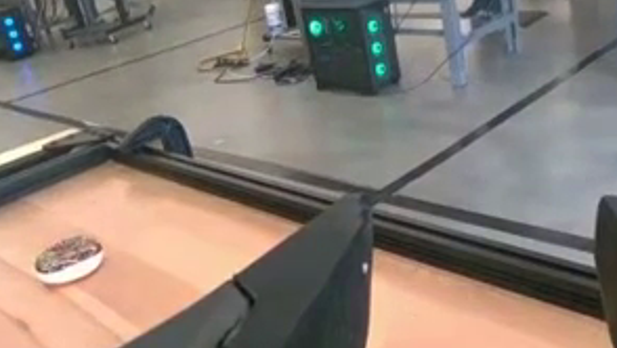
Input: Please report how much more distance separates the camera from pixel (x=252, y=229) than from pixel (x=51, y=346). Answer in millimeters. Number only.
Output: 91
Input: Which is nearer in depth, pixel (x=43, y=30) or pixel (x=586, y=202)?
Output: pixel (x=586, y=202)
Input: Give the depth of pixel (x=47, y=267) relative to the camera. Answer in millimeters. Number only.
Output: 576
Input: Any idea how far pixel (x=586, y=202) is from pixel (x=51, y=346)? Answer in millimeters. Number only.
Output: 2067
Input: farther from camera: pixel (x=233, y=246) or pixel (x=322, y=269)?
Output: pixel (x=233, y=246)
